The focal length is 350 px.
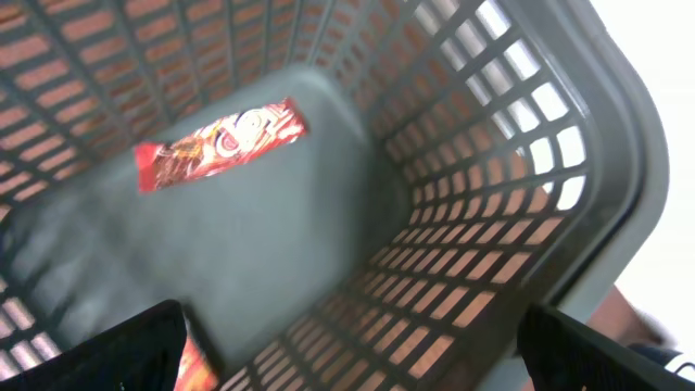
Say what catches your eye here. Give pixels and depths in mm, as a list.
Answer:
- orange-red scrap (197, 358): 302 mm

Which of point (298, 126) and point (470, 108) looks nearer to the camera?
point (470, 108)

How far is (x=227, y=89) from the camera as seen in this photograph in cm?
35.5

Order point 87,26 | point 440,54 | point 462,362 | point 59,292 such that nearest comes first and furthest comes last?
1. point 462,362
2. point 87,26
3. point 440,54
4. point 59,292

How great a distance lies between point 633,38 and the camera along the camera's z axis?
1.132ft

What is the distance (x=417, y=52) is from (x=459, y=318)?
0.699 feet

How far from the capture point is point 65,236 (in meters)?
0.311

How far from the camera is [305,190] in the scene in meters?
0.384

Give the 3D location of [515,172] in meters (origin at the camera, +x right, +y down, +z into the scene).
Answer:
(0.129, -0.018, 0.272)

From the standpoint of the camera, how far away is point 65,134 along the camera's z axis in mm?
260

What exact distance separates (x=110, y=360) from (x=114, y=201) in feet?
1.016

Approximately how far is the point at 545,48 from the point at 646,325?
0.563 meters

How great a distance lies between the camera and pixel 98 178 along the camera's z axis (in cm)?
32.4

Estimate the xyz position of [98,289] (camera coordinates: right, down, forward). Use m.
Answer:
(-0.225, 0.084, 0.313)

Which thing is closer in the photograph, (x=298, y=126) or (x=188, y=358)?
(x=188, y=358)

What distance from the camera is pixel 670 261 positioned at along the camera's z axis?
45.4cm

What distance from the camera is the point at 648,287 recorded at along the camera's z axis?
0.502 m

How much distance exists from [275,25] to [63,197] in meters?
0.244
